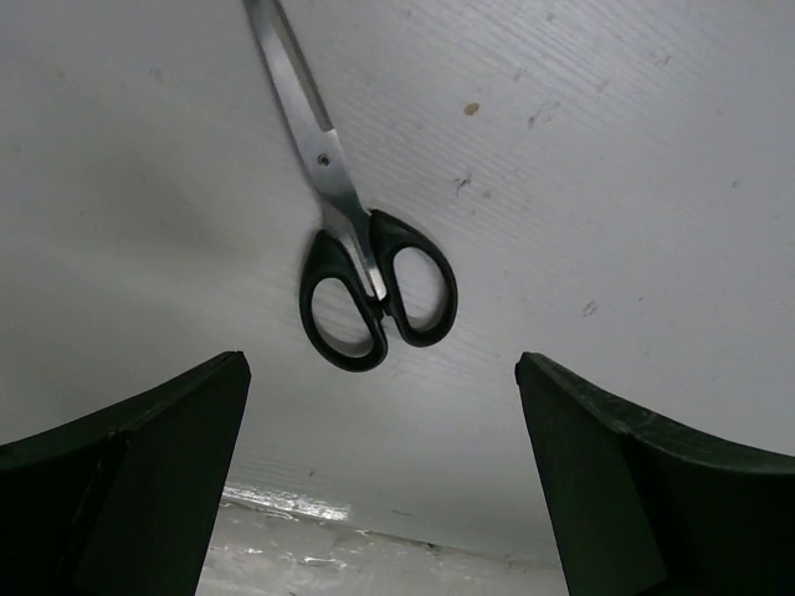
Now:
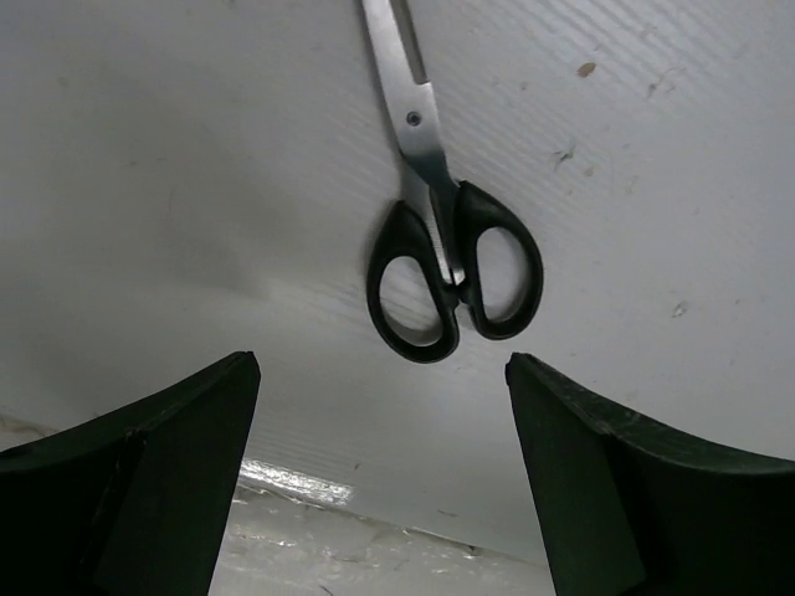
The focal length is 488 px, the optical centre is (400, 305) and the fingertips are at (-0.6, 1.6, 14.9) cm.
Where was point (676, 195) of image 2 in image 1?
[569, 209]
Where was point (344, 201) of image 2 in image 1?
[272, 233]
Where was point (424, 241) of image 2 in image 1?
[346, 263]
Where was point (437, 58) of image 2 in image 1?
[340, 108]
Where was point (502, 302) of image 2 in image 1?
[424, 313]
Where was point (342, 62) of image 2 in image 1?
[259, 116]
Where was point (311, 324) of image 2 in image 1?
[253, 342]
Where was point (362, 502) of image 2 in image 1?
[321, 508]
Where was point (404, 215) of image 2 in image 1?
[326, 242]
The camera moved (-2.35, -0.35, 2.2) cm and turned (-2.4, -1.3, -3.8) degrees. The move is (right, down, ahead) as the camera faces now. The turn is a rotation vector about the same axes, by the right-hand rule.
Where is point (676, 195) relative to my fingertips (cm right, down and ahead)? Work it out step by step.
In image 1: (569, 209)
Lens distortion: small
Without the rotation = (569, 209) rotated by (2.4, 1.3, 3.8) degrees = (590, 199)
Disparity in x = 590 - 676 = -86 px
Pixels from centre = 590 - 400 = 190 px
Depth = (focal length * move right - pixels from centre * move ahead) / disparity = (488 * (-2.35) - 190 * 2.2) / (-86) = (-1146.8 - 418) / (-86) = -1564.8 / (-86) = 18.2 cm
Right of the camera ~ 10.4 cm
Down from the camera ~ -4.2 cm
Offset = (right, down, depth) - fingertips = (10.4, -4.2, 18.2) - (-0.6, 1.6, 14.9) = (11.0, -5.8, 3.3) cm
Would closing now pinch that exact spot? no
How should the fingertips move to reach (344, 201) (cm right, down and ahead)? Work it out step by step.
In image 1: (272, 233)
Lens distortion: small
Without the rotation = (272, 233) rotated by (2.4, 1.3, 3.8) degrees = (289, 204)
Disparity in x = 289 - 344 = -55 px
Pixels from centre = 289 - 400 = -111 px
Depth = (focal length * move right - pixels from centre * move ahead) / disparity = (488 * (-2.35) - (-111) * 2.2) / (-55) = (-1146.8 - (-244.2)) / (-55) = -902.6 / (-55) = 16.4 cm
Right of the camera = (x - centre x) * depth / focal length = (344 - 400) * 16.4 / 488 = -1.9 cm
Down from the camera = (y - centre y) * depth / focal length = (201 - 305) * 16.4 / 488 = -3.5 cm
Offset = (right, down, depth) - fingertips = (-1.9, -3.5, 16.4) - (-0.6, 1.6, 14.9) = (-1.3, -5.1, 1.5) cm
Would closing now pinch that exact spot? no
